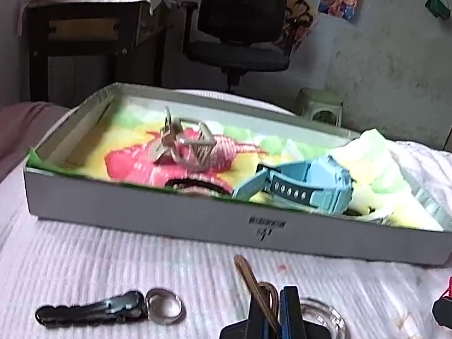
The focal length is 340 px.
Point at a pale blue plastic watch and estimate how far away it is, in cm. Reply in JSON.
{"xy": [306, 188], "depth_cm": 26.6}
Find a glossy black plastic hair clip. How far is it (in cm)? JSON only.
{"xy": [91, 311], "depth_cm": 14.0}
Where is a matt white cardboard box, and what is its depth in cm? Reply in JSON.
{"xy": [224, 220], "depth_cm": 21.0}
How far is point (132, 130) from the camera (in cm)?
33.6
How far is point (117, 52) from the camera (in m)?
0.821
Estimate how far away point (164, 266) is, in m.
0.188
